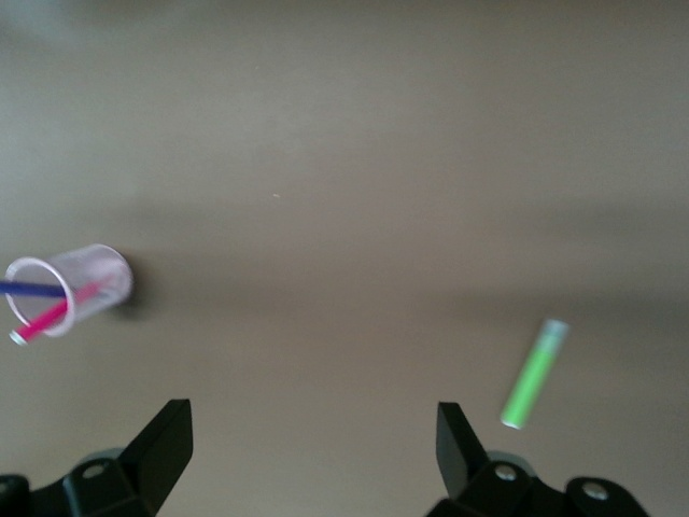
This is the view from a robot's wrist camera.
(1) How far apart are the green pen at [534, 374] and the spot at pixel [437, 135] in real space, point to point (centimetres)? Round it.
Solution: 27cm
(2) For the spot at pixel [47, 73] and the spot at pixel [62, 411], which is farther from the camera?
Solution: The spot at pixel [62, 411]
(3) Does the green pen at [534, 374] fall at a range of less than 90cm from the camera?
Solution: Yes
